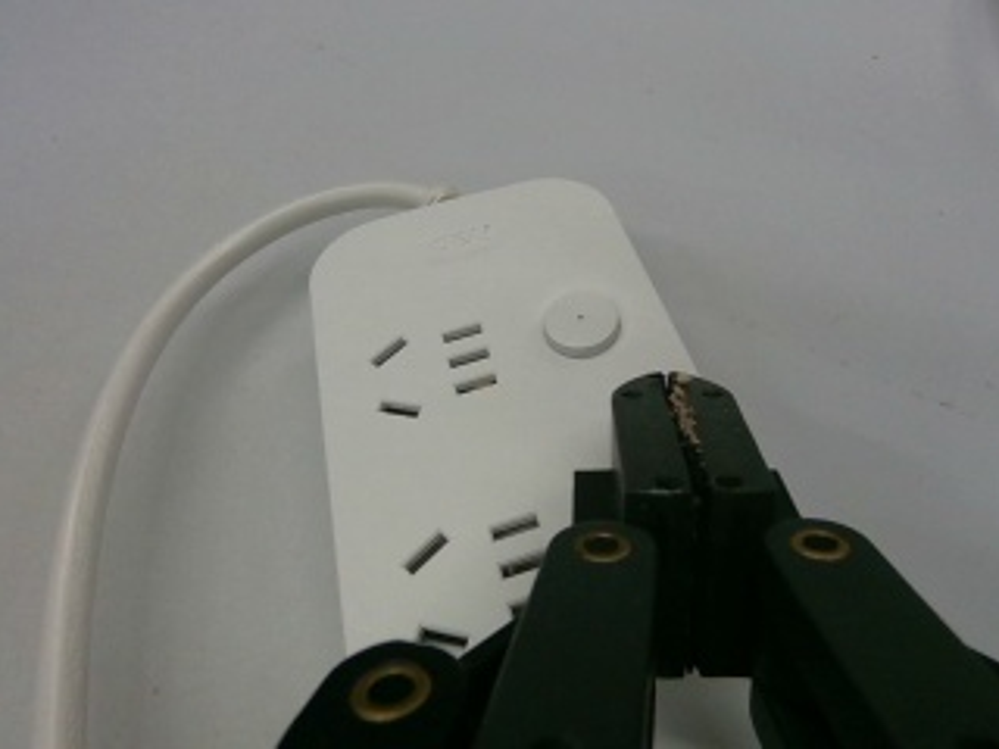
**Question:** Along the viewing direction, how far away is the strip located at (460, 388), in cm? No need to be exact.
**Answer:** It's about 13 cm away.

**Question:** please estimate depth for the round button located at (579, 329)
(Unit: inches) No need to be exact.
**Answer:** About 5 in.

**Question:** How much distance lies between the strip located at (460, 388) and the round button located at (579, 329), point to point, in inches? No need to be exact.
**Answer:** Straight line: 1 in.

